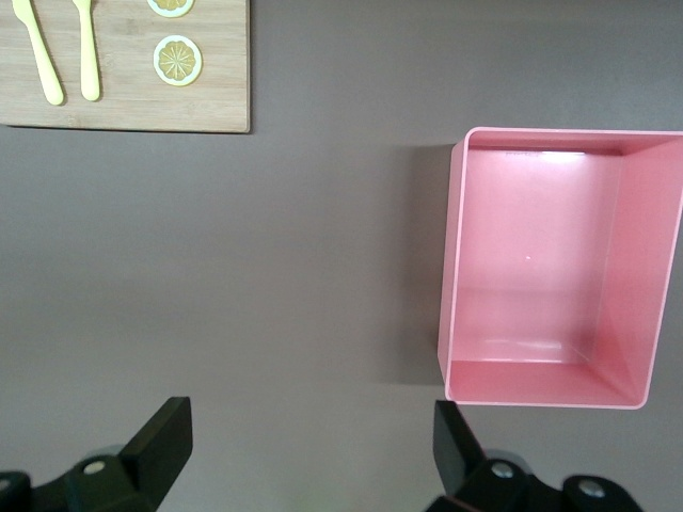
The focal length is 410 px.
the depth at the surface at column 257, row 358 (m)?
Approximately 0.597 m.
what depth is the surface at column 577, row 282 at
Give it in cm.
Approximately 55.6 cm.
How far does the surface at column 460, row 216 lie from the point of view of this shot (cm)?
Approximately 45.2 cm.
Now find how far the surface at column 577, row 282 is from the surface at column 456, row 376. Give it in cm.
Approximately 20.9 cm.
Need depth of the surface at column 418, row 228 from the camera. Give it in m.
Approximately 0.551 m.
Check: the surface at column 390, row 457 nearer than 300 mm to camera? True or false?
False.
